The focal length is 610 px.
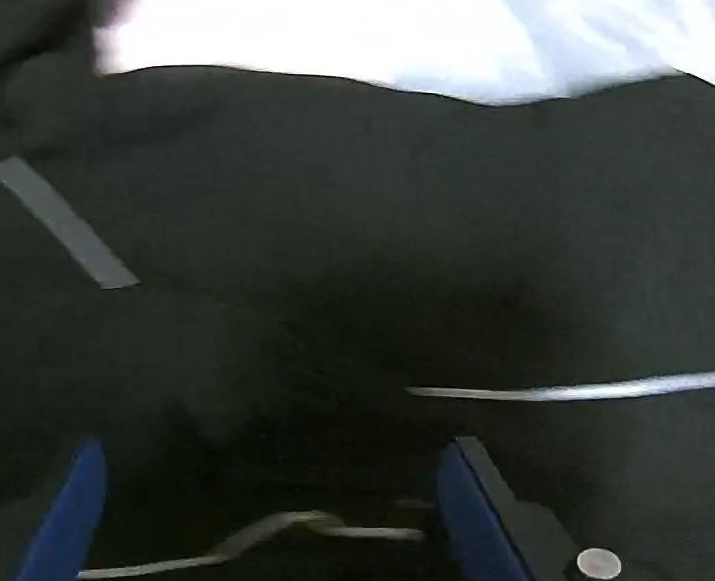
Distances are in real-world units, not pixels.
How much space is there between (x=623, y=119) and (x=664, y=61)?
8.4 cm

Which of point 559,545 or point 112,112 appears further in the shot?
point 112,112

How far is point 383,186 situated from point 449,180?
0.027 metres

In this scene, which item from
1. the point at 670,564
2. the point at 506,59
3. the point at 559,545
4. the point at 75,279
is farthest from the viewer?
the point at 506,59

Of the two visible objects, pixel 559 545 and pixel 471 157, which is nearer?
pixel 559 545

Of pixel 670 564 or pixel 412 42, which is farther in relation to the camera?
pixel 412 42

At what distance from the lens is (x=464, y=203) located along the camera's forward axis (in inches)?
9.49

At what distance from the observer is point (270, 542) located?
0.639 ft

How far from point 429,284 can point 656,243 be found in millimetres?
97

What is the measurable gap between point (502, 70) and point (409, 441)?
0.187 metres

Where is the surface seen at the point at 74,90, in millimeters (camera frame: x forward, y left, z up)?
(259, 133, 97)

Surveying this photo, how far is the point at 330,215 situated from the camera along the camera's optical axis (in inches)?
9.53

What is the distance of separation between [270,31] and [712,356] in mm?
260

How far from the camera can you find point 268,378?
218 mm

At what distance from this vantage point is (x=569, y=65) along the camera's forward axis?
28.5cm

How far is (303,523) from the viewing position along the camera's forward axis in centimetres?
19.7

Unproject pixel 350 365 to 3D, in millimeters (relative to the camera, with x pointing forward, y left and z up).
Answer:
(218, 2, -27)

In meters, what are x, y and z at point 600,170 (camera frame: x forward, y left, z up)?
(0.237, -0.102, 0.049)

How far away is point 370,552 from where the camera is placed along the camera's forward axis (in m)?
0.193

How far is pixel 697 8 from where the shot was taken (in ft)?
0.982

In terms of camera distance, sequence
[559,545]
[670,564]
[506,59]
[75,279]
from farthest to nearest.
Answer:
[506,59] > [75,279] > [670,564] > [559,545]

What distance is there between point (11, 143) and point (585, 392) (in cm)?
27.5

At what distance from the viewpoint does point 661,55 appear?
0.286m
